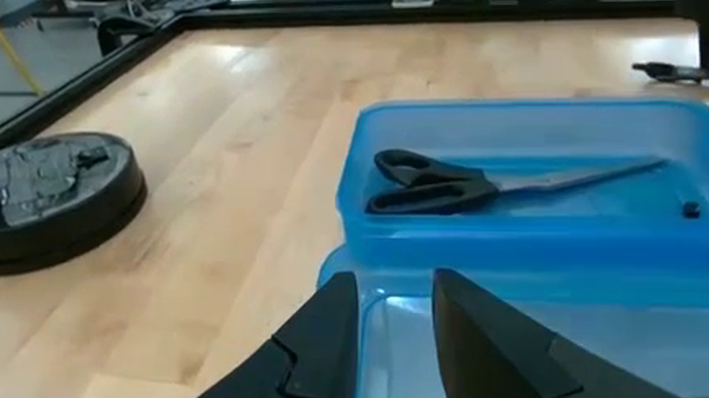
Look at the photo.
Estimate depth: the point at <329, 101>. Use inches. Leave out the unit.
19.1
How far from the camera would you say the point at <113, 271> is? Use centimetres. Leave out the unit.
30.6
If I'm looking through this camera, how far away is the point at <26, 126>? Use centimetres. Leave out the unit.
46.4
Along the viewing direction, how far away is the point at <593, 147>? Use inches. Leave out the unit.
14.3
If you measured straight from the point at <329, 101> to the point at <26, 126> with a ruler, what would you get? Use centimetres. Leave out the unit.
27.3
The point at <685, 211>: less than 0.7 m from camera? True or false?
true
